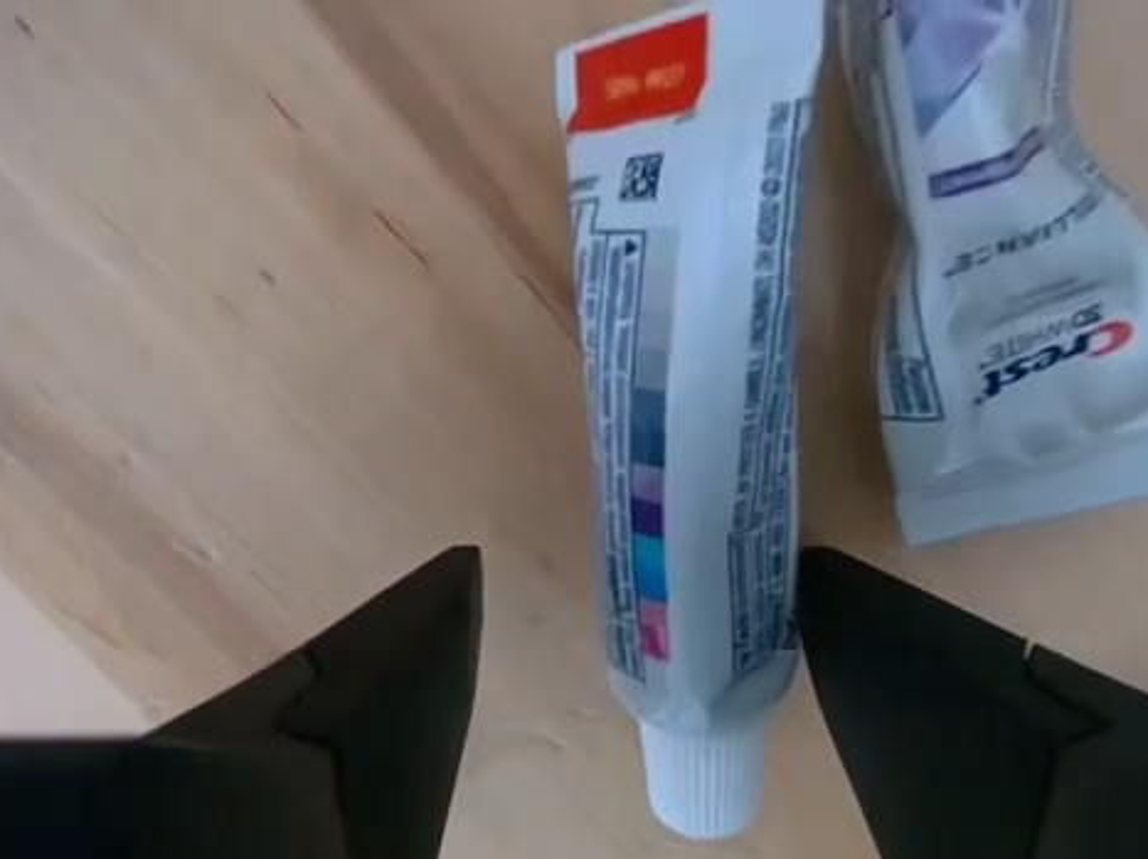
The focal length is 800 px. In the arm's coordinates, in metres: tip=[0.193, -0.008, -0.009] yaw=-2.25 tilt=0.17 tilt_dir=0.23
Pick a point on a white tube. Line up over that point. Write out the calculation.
White tube: at (683, 89)
Where the gripper would land: (647, 590)
Gap right in the picture ≈ 0.003 m
Gap up in the picture ≈ 0.060 m
Picture right, in the arm's axes = (cos(yaw), sin(yaw)) = (cos(-2.25), sin(-2.25)) = (-0.628, -0.778)
Picture up, in the arm's axes = (-sin(yaw), cos(yaw)) = (0.778, -0.628)
Move = gap right * picture right + gap up * picture up = 0.003 * (-0.628, -0.778) + 0.060 * (0.778, -0.628) = (0.045, -0.040) m
Goal = tip + move = (0.193, -0.008) + (0.045, -0.040) = (0.238, -0.048) m
Distance to move = sqrt(0.045^2 + (-0.040)^2) = 0.060 m
Lined up already (within 0.02 m)? 0.060 >= 0.02, so no
